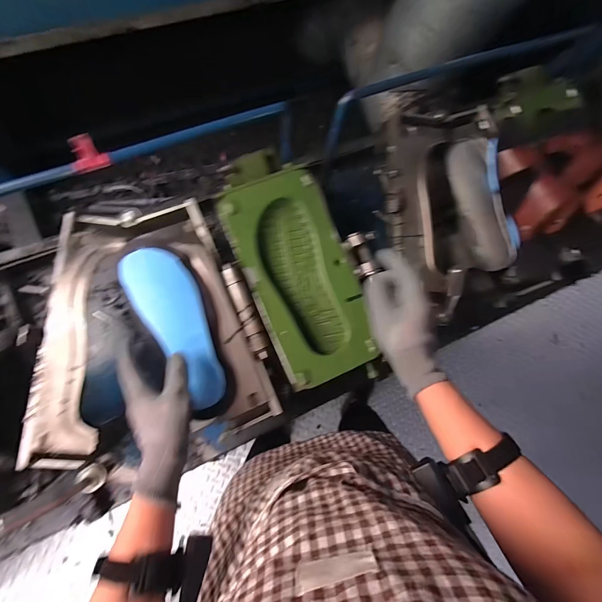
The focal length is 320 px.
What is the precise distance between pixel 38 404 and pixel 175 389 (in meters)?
0.225

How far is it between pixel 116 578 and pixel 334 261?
0.476 m

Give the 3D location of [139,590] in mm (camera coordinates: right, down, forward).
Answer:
(-158, 284, 310)

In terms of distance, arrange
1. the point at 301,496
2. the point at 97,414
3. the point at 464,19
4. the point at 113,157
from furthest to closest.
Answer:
the point at 464,19
the point at 97,414
the point at 113,157
the point at 301,496

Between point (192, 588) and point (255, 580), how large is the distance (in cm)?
14.6

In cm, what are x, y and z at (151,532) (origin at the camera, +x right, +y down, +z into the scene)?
(-15.8, 24.6, 33.5)

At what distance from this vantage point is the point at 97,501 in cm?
56.3

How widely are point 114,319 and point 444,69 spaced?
112.6cm

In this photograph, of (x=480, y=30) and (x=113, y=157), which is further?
(x=480, y=30)

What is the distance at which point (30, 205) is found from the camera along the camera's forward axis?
3.565 ft

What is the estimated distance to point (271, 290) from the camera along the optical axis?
513 mm

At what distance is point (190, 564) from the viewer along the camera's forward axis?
0.345 meters

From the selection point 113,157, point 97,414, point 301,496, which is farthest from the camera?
point 97,414

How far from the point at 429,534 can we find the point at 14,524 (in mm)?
494

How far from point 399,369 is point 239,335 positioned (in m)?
0.243

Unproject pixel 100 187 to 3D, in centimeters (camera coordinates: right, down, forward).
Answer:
(-77.7, -43.8, 122.1)

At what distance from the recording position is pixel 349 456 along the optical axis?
0.460 metres

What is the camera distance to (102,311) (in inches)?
23.77

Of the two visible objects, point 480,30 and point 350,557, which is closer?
point 350,557

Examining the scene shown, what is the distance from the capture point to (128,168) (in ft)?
4.105

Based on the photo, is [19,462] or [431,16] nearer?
[19,462]

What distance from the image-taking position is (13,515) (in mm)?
398

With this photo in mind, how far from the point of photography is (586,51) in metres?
0.657
